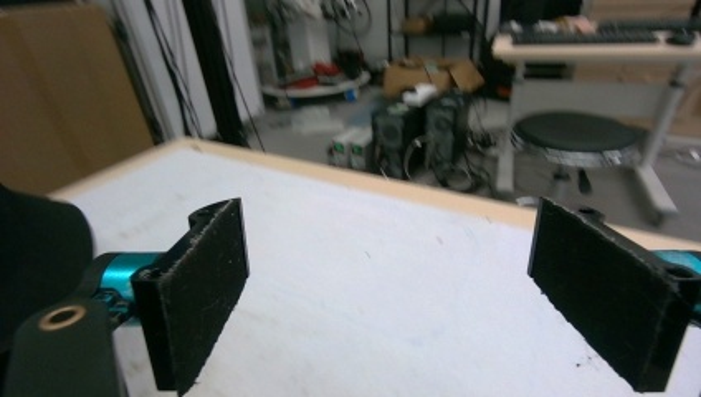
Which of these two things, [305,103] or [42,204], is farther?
[305,103]

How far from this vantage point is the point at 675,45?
1.115 metres

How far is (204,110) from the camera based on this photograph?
2074 millimetres

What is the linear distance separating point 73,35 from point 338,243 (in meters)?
1.851

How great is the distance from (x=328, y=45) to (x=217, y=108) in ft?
6.627

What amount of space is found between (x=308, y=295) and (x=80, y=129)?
6.039 feet

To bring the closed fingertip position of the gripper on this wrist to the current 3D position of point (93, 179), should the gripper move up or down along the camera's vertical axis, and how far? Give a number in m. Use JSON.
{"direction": "up", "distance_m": 0.039}

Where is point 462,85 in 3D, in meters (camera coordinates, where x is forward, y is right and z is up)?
(2.482, 0.773, 0.781)

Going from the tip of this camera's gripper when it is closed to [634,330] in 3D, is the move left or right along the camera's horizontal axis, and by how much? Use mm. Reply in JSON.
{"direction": "right", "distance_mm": 45}

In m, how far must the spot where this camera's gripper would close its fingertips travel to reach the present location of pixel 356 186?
0.426

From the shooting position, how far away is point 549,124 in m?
1.054

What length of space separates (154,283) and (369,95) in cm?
320.4

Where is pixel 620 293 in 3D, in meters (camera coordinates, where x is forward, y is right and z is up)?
(0.071, 0.054, -0.019)

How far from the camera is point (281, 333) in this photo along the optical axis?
1.044ft

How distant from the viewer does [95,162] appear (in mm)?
1743

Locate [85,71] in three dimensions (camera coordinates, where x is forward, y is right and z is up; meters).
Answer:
(1.641, -1.221, 0.580)

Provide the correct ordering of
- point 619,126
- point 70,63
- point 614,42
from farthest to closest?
point 70,63
point 614,42
point 619,126

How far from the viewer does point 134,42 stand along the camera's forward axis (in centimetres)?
177.4

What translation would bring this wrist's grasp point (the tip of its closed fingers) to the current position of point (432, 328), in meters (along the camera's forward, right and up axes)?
(0.198, 0.062, -0.106)

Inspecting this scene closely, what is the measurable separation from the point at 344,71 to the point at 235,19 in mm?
1096

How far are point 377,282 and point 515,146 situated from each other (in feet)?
2.794

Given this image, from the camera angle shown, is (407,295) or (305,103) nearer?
(407,295)

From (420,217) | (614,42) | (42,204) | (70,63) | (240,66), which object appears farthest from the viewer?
(240,66)

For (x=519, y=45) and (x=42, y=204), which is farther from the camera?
(x=519, y=45)

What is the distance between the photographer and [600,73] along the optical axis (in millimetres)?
1885

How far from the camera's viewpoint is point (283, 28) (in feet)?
9.986

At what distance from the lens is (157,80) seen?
73.97 inches
